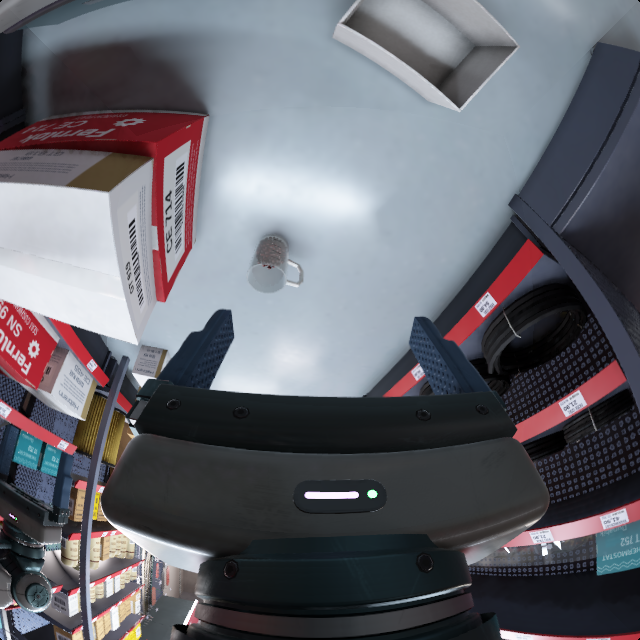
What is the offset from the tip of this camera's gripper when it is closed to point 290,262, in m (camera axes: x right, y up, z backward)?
(-0.069, 0.134, -0.438)

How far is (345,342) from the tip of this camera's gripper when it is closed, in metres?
0.753

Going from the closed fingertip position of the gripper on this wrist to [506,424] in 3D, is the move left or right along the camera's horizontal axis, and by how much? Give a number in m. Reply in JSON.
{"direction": "right", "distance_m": 0.054}

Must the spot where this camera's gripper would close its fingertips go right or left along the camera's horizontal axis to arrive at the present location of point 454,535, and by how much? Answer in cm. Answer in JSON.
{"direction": "right", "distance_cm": 2.5}

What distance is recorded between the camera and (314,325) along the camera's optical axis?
83.5cm

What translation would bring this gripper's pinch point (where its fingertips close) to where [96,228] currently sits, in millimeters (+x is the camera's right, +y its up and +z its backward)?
(-244, 103, -48)

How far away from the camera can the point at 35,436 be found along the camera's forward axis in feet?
1.477

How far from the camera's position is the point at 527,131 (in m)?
0.346

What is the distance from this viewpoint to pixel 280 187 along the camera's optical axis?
49.1 cm

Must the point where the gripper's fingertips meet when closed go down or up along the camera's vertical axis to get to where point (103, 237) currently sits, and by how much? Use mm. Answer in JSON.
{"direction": "up", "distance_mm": 95}

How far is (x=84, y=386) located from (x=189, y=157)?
3.045ft

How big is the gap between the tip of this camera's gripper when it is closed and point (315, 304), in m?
0.599

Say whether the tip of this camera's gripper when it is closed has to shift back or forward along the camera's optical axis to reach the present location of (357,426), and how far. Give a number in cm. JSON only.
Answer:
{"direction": "back", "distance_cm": 9.8}

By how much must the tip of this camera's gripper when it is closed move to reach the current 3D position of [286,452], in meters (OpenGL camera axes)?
(-0.010, -0.028, 0.104)

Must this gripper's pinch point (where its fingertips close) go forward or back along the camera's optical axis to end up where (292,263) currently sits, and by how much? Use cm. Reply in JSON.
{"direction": "forward", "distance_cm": 43.9}

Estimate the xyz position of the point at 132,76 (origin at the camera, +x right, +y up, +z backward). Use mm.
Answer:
(-341, 442, -263)

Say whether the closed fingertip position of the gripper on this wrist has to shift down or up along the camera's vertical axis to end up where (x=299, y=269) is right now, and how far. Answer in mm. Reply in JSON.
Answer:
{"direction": "up", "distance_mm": 118}

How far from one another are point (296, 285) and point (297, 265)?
6.4 cm

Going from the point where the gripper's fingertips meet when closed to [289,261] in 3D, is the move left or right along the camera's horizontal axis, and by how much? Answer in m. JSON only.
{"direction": "left", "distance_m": 0.071}

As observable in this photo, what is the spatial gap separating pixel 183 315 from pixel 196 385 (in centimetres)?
78.4
